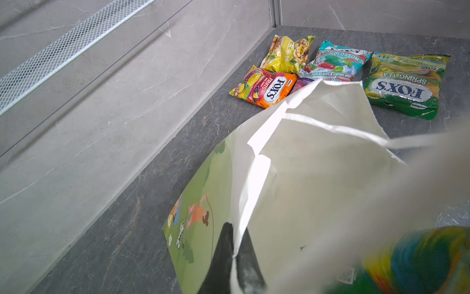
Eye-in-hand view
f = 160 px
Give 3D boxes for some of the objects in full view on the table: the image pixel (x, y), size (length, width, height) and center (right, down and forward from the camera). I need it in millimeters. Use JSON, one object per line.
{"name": "orange candy bag", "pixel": [263, 88], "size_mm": [149, 125, 35], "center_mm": [84, -166, 481]}

